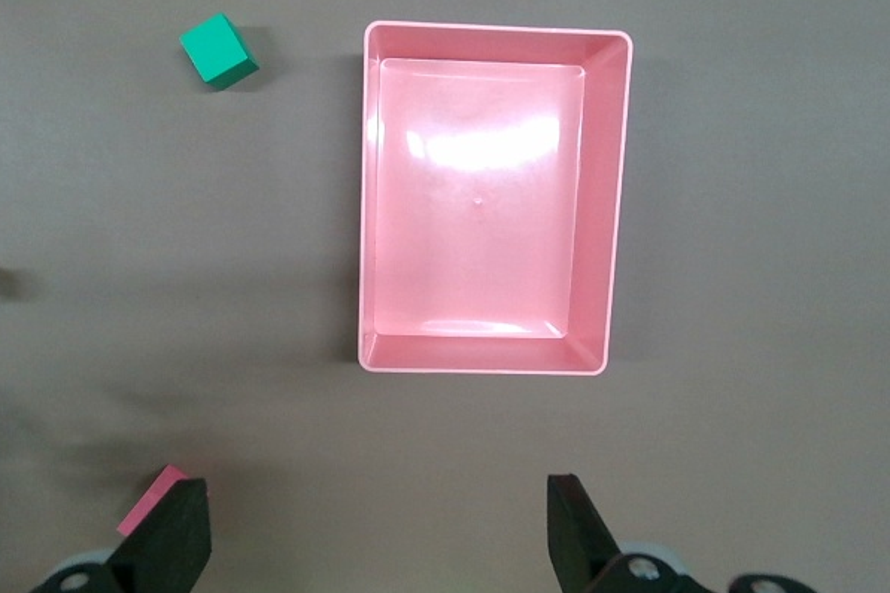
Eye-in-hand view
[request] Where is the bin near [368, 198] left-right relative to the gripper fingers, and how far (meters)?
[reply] 0.033 m to the left
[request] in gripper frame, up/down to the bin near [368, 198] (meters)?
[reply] 0.087 m up
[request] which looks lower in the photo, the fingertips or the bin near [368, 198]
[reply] the fingertips
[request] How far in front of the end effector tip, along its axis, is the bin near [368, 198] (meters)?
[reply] ~0.427 m
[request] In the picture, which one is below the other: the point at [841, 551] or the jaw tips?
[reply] the point at [841, 551]
